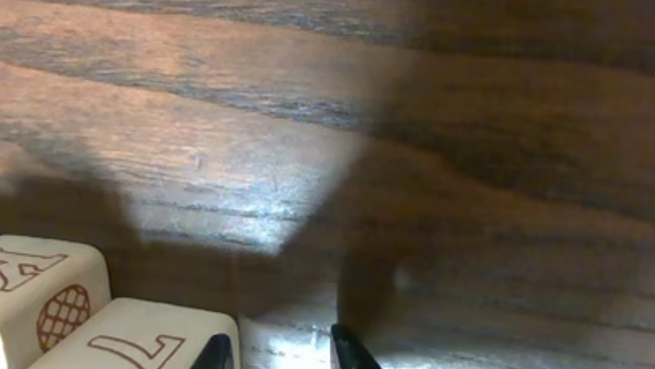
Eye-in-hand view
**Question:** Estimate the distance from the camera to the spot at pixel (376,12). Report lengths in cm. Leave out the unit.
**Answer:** 8.4

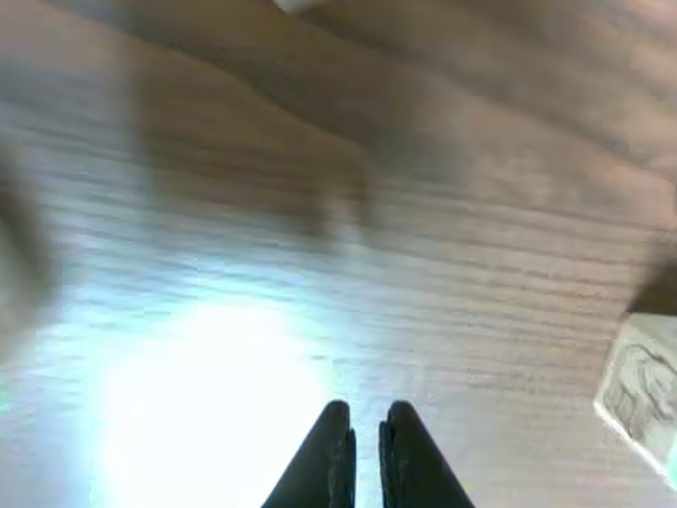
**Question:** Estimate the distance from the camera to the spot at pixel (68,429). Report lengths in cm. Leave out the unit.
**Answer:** 12.6

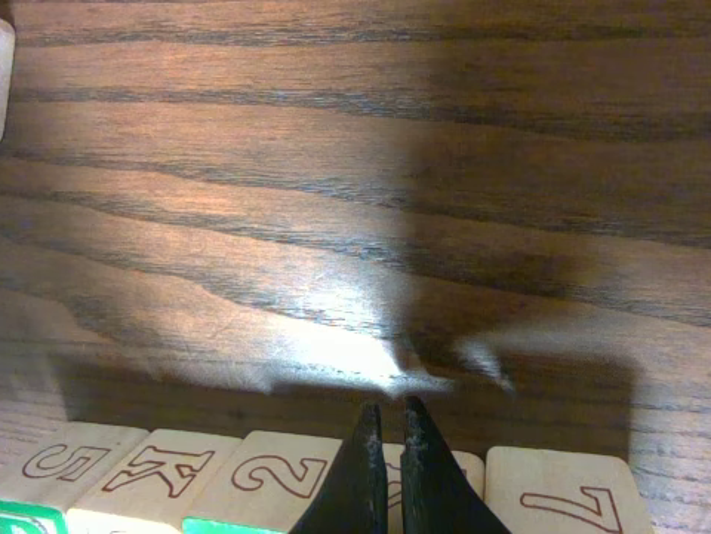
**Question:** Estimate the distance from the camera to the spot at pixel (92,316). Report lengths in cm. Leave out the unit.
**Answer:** 13.2

